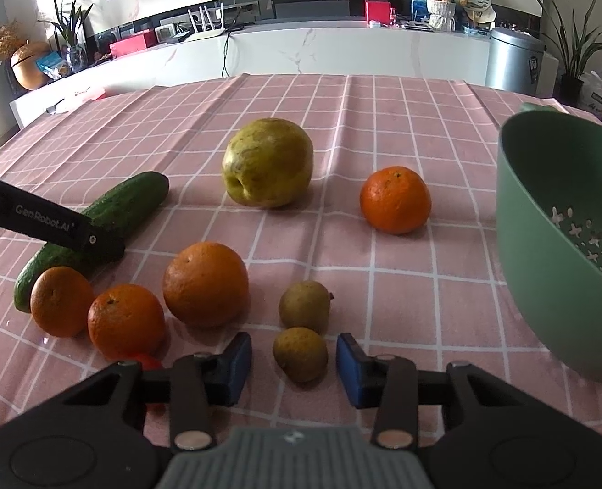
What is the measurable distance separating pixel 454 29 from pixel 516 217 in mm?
1757

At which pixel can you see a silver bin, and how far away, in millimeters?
[514, 58], 1070 millimeters

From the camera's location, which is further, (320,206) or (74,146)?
(74,146)

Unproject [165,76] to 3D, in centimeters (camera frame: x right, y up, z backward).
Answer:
(-71.7, 91.1, -159.1)

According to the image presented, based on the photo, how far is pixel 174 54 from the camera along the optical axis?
4.928ft

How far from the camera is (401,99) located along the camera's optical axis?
0.395 metres

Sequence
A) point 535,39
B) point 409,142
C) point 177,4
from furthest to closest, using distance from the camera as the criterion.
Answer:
point 177,4
point 535,39
point 409,142

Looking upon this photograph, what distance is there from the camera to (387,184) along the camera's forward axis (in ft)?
0.679

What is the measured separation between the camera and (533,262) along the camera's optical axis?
12.4cm

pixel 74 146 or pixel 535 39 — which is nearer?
pixel 74 146

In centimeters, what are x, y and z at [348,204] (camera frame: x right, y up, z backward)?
(3.4, 2.9, -24.5)

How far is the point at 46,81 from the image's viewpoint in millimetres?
1666

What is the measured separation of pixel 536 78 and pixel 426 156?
1367 millimetres

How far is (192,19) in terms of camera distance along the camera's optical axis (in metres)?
1.547

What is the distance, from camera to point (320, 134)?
33.5 cm

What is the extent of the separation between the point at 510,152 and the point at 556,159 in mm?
67

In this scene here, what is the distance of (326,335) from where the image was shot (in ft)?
0.576

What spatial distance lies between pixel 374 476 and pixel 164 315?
17.3 centimetres
